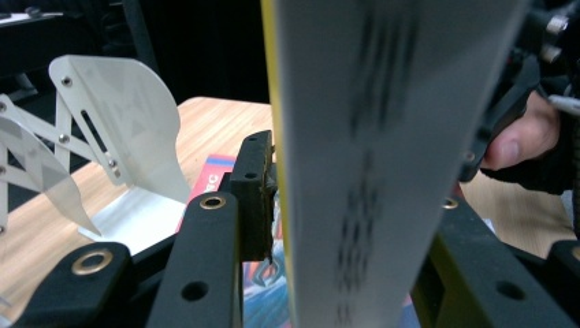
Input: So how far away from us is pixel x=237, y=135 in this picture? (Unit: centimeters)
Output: 48.2 centimeters
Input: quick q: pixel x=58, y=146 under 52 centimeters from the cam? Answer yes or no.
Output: Yes
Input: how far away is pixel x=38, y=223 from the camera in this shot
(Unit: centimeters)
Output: 35.0 centimeters
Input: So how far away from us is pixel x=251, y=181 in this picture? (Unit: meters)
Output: 0.082 meters
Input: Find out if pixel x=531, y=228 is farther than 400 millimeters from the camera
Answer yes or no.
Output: No
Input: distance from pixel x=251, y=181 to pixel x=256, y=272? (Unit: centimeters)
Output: 15.6 centimeters
